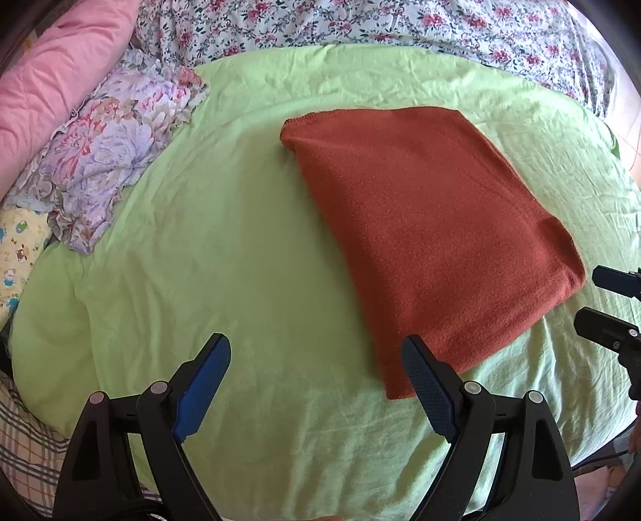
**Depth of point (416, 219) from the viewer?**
Roughly 200 millimeters.

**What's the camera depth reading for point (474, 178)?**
Estimated at 219 millimeters.

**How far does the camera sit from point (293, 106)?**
It's about 375 millimeters away.

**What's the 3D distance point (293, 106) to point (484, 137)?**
approx 319 millimeters

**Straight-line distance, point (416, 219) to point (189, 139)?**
Close to 440 millimeters.

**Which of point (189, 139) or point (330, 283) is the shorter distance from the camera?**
Point (330, 283), by the look of it.

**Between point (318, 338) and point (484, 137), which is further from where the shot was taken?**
Point (484, 137).

